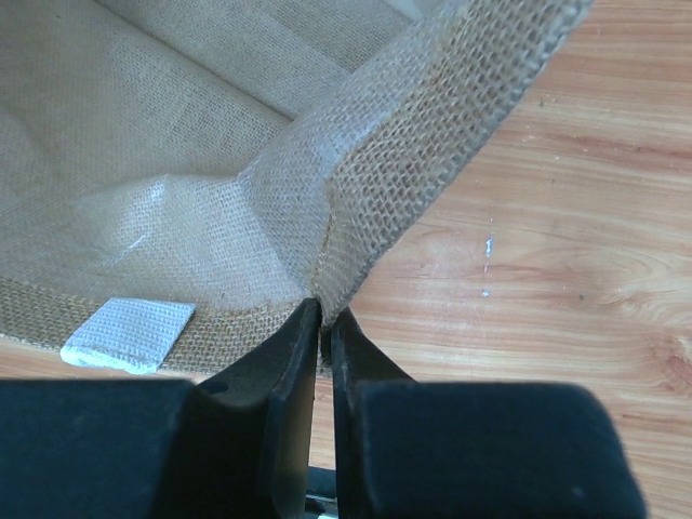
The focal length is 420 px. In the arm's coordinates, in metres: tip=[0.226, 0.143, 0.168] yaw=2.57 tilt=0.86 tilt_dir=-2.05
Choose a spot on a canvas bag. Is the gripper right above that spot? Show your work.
Canvas bag: pixel (224, 156)
Going straight down, the gripper lands at: (357, 281)
Offset right in the image: about -0.083 m
Offset up in the image: about 0.082 m
Image right, in the arm's axes = (cos(yaw), sin(yaw)) = (cos(2.57), sin(2.57)) = (-0.841, 0.541)
Image up, in the arm's axes = (-sin(yaw), cos(yaw)) = (-0.541, -0.841)
Move = offset right * image right + offset up * image up = -0.083 * (-0.841, 0.541) + 0.082 * (-0.541, -0.841) = (0.025, -0.114) m
New position = tip + move = (0.226, 0.143) + (0.025, -0.114) = (0.251, 0.029) m
Length of the move = sqrt(0.025^2 + (-0.114)^2) = 0.117 m
Lined up (within 0.02 m)? 0.117 >= 0.02, so no
